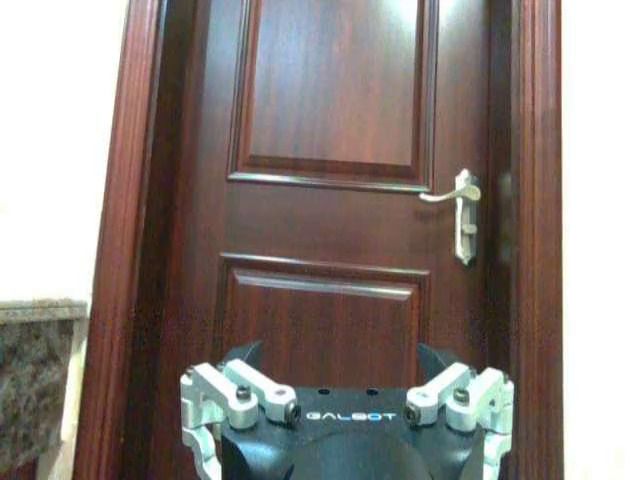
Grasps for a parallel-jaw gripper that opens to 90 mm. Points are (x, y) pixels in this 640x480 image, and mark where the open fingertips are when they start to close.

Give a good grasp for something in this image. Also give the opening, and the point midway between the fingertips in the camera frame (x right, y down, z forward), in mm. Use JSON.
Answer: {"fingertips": [[447, 188], [447, 209]], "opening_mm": 33, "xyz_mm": [251, -68, 668]}

